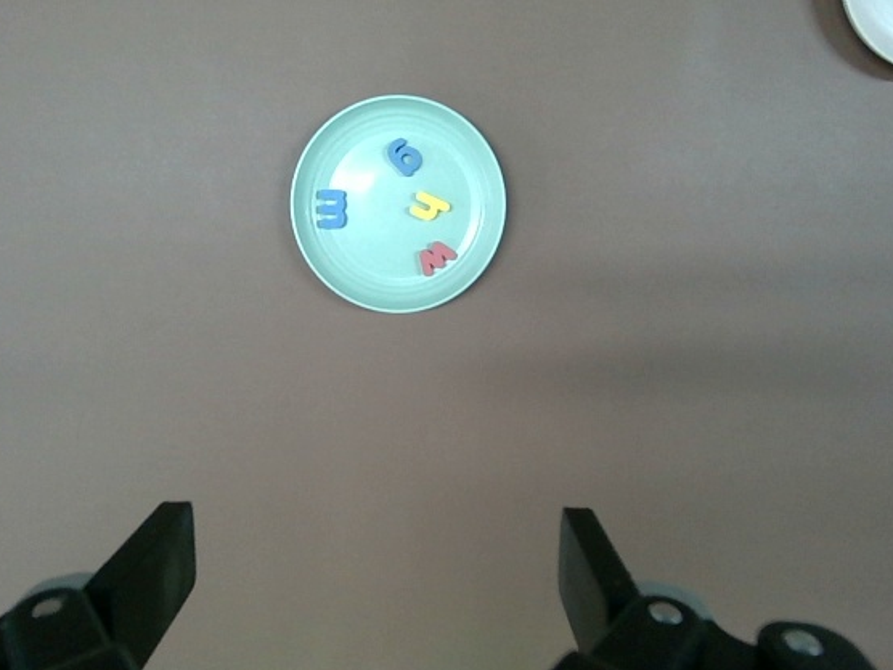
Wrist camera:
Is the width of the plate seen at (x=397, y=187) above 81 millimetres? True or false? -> True.
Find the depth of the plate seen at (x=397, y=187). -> About 590 millimetres.
